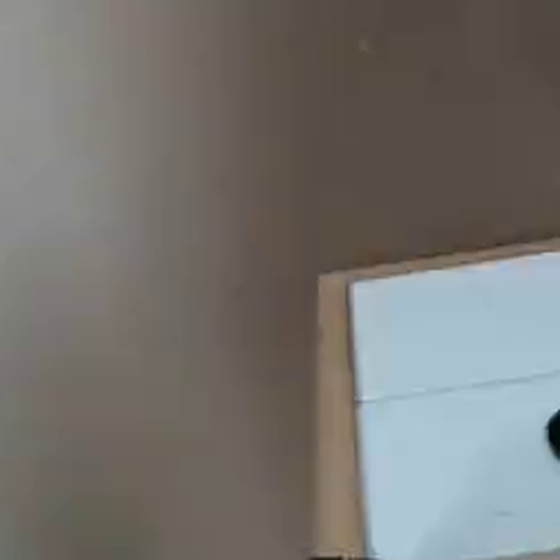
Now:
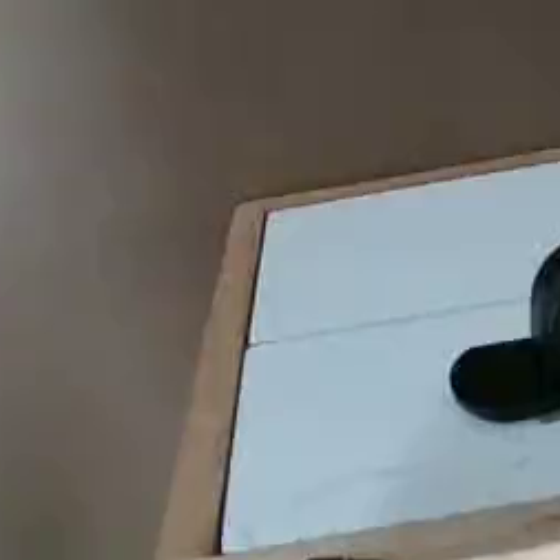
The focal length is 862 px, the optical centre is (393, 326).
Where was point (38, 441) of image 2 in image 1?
[110, 482]
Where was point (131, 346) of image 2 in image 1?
[204, 396]
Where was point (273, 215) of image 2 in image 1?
[357, 285]
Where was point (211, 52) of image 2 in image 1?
[296, 136]
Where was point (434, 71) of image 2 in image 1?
[493, 157]
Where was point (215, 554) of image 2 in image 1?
out of view
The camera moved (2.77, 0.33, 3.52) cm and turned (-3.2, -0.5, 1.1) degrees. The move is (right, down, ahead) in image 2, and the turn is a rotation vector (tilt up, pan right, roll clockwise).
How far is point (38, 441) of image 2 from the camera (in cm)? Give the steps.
Match in image 1: (110, 482)
Lens distortion: small
With the camera's turn undone = (110, 482) rotated by (3.2, 0.5, -1.1) degrees = (123, 438)
Parallax in x = 123 − 38 = 85 px
Pixels from centre = 123 − 393 = -270 px
Depth = (focal length × move right − pixels from centre × move ahead) / parallax = (862 × 2.77 − (-270) × 3.52) / 85 = (2387.74 − (-950.4)) / 85 = 3338.14 / 85 = 39.3 cm
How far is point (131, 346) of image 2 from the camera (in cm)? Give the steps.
Match in image 1: (204, 396)
Lens distortion: small
With the camera's turn undone = (204, 396) rotated by (3.2, 0.5, -1.1) degrees = (213, 351)
Parallax in x = 213 − 131 = 82 px
Pixels from centre = 213 − 393 = -180 px
Depth = (focal length × move right − pixels from centre × move ahead) / parallax = (862 × 2.77 − (-180) × 3.52) / 82 = (2387.74 − (-633.6)) / 82 = 3021.34 / 82 = 36.8 cm
